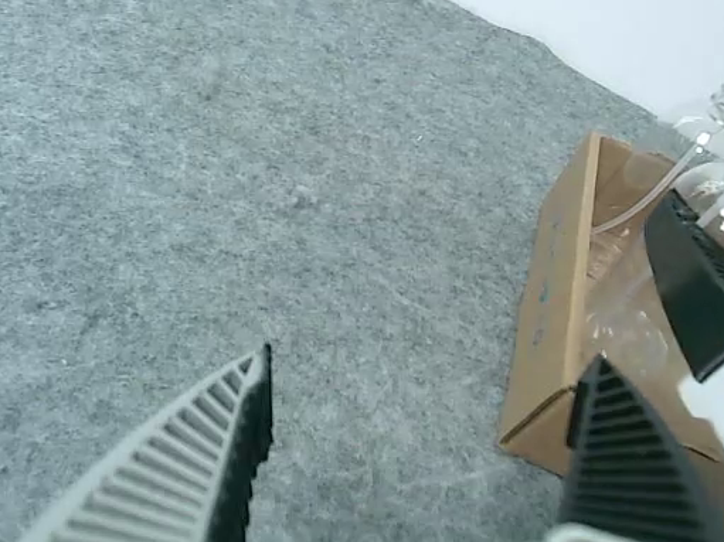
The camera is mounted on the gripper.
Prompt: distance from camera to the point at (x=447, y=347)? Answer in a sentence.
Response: The point at (x=447, y=347) is at a depth of 27.8 centimetres.

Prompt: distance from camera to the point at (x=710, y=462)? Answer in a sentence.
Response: The point at (x=710, y=462) is at a depth of 21.8 centimetres.

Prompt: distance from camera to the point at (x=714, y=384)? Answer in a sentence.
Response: The point at (x=714, y=384) is at a depth of 16.2 centimetres.

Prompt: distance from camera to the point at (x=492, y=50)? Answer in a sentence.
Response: The point at (x=492, y=50) is at a depth of 43.6 centimetres.

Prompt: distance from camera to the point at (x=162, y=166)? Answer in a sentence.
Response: The point at (x=162, y=166) is at a depth of 29.9 centimetres.

